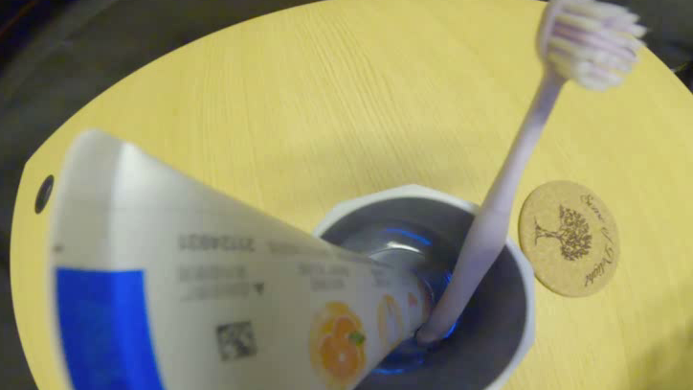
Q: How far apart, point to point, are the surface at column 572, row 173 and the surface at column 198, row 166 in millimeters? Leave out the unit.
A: 342
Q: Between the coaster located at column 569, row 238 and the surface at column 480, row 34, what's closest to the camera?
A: coaster located at column 569, row 238
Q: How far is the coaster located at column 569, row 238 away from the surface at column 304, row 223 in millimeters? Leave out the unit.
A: 210
